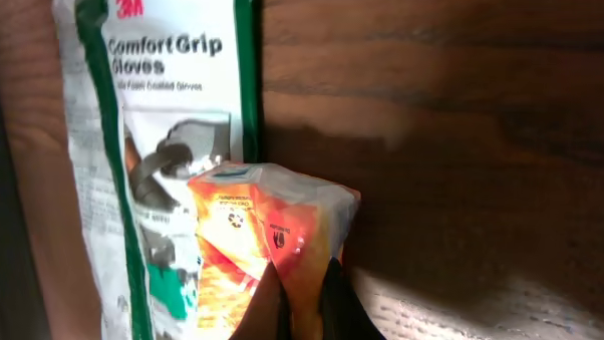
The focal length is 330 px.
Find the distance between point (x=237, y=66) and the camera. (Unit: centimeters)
10.2

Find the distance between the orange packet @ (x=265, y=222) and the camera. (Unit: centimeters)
8.0

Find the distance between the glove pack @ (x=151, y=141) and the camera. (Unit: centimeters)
12.0

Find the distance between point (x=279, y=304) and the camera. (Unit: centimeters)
7.0

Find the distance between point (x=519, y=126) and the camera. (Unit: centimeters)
7.3

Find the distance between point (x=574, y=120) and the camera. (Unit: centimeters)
6.8

